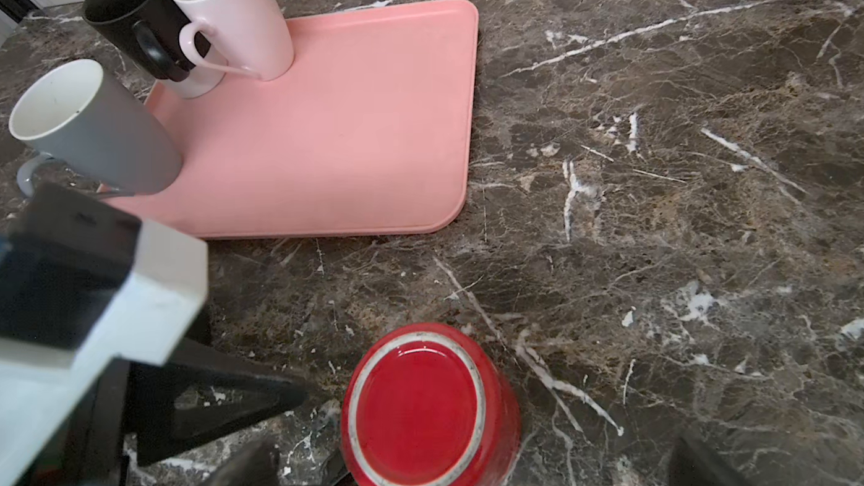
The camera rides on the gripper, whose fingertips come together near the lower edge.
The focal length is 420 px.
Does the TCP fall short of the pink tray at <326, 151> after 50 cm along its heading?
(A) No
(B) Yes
A
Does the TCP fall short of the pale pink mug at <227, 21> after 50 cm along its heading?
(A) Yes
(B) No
B
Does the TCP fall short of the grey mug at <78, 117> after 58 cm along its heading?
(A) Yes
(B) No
B
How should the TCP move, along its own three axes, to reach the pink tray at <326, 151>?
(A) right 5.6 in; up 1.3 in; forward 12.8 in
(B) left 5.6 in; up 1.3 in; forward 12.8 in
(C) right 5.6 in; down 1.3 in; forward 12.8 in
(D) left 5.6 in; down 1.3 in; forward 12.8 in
D
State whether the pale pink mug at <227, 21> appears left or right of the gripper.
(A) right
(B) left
B
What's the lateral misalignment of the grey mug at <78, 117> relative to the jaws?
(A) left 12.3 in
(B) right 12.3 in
A
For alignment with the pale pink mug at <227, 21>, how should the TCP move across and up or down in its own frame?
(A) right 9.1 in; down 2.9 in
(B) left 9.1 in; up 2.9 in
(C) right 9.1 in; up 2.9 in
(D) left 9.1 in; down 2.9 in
B
